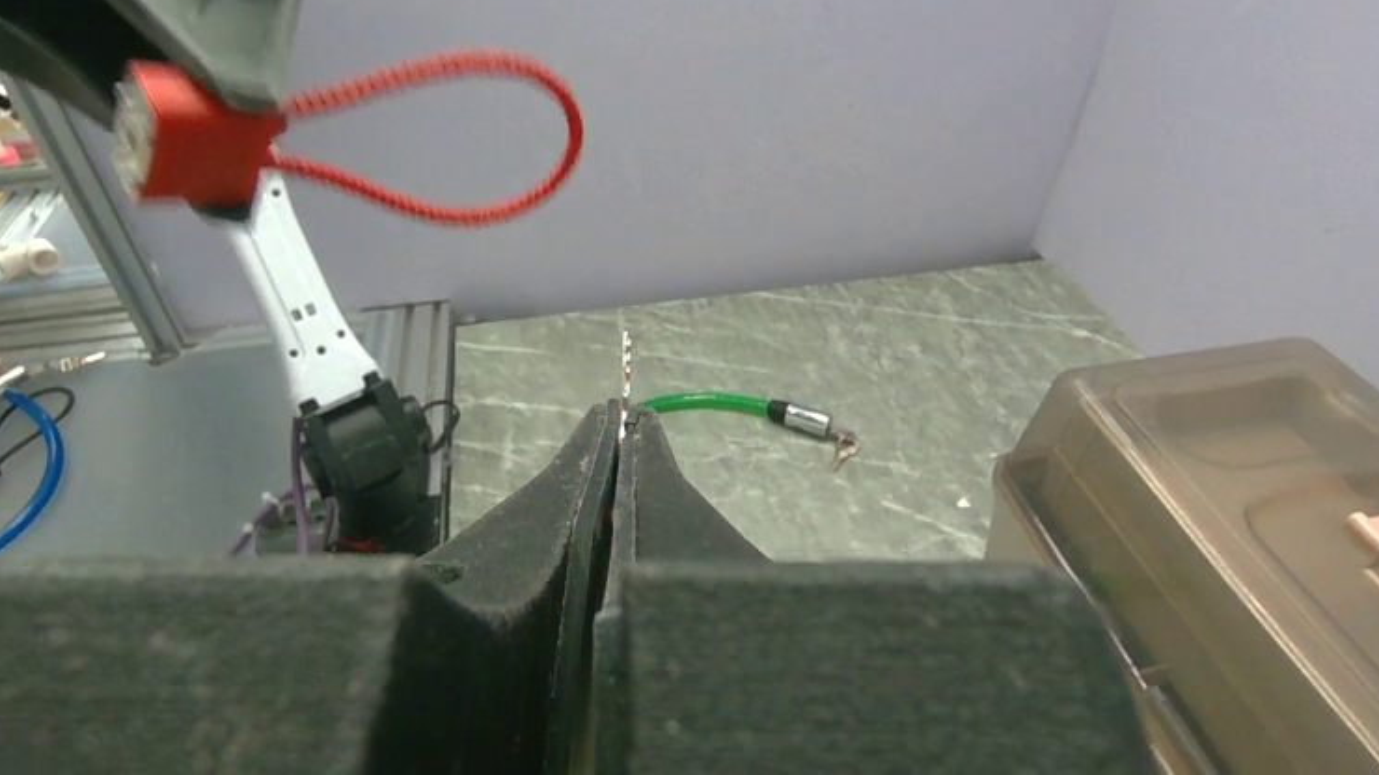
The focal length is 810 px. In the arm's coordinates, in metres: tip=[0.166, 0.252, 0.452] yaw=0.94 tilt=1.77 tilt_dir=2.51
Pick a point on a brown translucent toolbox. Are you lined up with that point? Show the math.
Brown translucent toolbox: pixel (1212, 477)
Spot straight below the gripper: below the image
Gap right in the image: about 0.310 m
Gap up in the image: about 0.187 m
Image right, in the arm's axes = (cos(yaw), sin(yaw)) = (cos(0.94), sin(0.94)) = (0.590, 0.808)
Image up, in the arm's axes = (-sin(yaw), cos(yaw)) = (-0.808, 0.590)
Move = gap right * image right + gap up * image up = 0.310 * (0.590, 0.808) + 0.187 * (-0.808, 0.590) = (0.032, 0.361) m
Goal = tip + move = (0.166, 0.252) + (0.032, 0.361) = (0.198, 0.613) m
Length of the move = sqrt(0.032^2 + 0.361^2) = 0.362 m
Lined up (within 0.02 m)? 0.362 >= 0.02, so no
